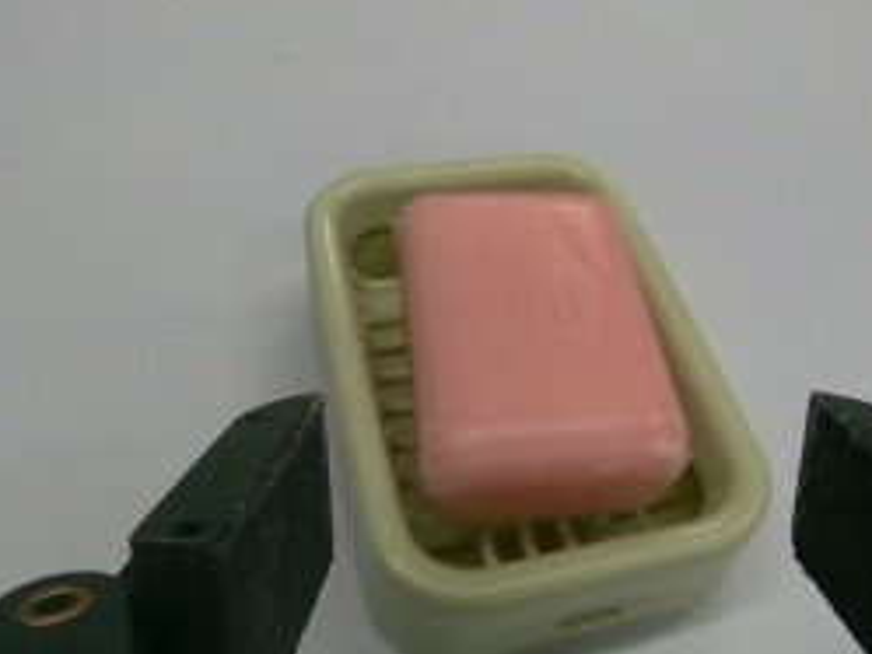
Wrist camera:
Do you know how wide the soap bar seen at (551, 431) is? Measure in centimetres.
5.2 centimetres.
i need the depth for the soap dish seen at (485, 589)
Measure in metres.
0.140 metres.
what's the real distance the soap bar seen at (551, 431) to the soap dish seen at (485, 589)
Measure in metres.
0.032 metres.
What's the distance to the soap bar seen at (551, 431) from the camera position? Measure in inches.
5.8 inches.
